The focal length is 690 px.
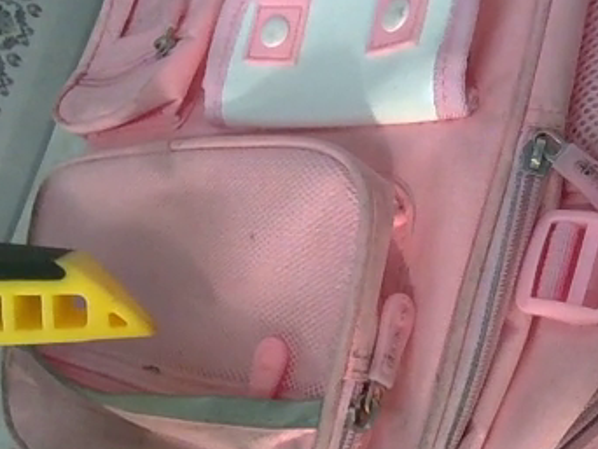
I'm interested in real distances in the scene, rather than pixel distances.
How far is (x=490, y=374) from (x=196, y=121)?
17.7cm

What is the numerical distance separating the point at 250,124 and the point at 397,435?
5.41 inches

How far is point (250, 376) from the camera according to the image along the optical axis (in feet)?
0.78

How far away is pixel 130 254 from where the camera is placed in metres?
0.28

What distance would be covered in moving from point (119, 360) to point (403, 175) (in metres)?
0.13

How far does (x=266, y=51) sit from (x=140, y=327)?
115mm

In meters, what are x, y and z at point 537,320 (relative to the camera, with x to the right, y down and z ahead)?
(0.074, 0.029, 0.204)

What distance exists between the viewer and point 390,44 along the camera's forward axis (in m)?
0.24

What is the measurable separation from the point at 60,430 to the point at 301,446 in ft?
0.42

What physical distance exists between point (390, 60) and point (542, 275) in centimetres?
9.0

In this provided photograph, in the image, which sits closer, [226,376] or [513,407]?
[513,407]

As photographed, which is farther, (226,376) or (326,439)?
(226,376)

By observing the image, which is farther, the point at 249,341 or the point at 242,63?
the point at 242,63

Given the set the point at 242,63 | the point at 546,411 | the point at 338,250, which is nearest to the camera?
the point at 546,411

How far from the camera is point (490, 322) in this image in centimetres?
20.3

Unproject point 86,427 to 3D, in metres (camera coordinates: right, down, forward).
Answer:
(-0.086, 0.083, 0.284)

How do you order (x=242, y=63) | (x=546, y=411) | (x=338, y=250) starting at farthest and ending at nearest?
(x=242, y=63) → (x=338, y=250) → (x=546, y=411)

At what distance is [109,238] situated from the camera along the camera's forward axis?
294 millimetres

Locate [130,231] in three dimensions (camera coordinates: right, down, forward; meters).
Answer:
(-0.067, 0.004, 0.287)

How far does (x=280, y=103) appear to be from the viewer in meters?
0.27

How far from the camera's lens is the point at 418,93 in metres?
0.23

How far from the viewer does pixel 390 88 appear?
23.7cm

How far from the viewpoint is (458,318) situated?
0.21m
